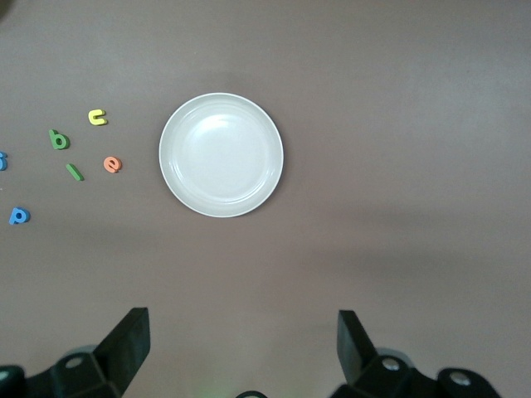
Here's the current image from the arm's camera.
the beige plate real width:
7.9 inches
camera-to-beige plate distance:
20.9 inches
